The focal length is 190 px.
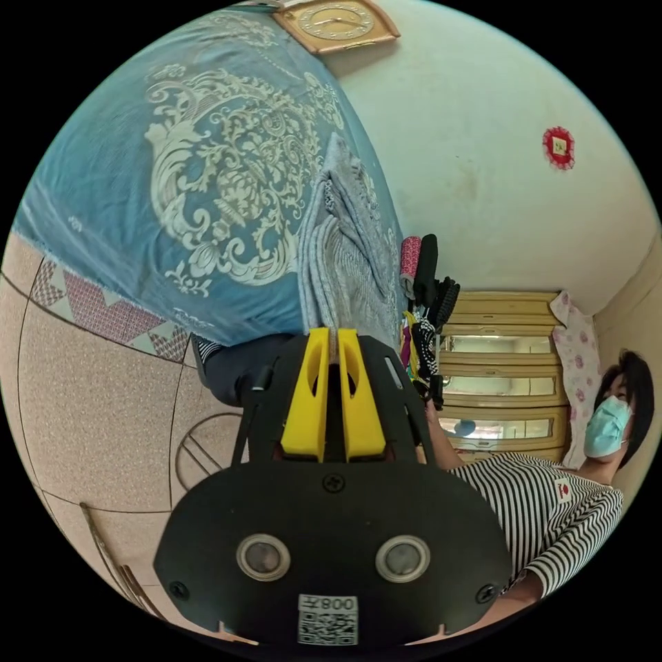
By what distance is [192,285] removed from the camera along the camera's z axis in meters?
0.19

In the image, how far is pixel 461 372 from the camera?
165.1 centimetres

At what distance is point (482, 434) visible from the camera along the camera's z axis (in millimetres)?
1385

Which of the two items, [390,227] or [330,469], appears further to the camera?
[390,227]

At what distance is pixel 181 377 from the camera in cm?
59.3

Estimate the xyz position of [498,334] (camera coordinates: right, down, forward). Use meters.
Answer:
(1.650, -0.030, 1.513)

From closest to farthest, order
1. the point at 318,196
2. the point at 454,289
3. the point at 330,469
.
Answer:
1. the point at 330,469
2. the point at 318,196
3. the point at 454,289

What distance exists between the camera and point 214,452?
0.69 meters

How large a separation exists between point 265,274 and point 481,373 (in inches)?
81.39

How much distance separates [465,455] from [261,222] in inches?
86.21

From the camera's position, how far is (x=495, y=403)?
55.34 inches

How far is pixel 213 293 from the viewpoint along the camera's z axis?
0.21 metres

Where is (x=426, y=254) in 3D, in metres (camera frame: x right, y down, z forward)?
(0.627, -0.556, 1.141)

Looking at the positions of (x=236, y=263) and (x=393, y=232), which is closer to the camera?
(x=236, y=263)

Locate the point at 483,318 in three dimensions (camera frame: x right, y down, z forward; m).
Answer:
(1.538, -0.193, 1.626)

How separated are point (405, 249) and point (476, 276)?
101.4 centimetres

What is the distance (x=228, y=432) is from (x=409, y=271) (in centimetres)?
134.4

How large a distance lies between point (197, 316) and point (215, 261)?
0.15 m

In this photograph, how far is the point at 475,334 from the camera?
163.7 cm

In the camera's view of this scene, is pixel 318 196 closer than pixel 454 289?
Yes

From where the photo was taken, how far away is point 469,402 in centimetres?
154.4

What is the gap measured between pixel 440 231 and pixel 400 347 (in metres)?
0.96

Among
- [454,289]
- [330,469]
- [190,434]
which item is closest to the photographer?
[330,469]
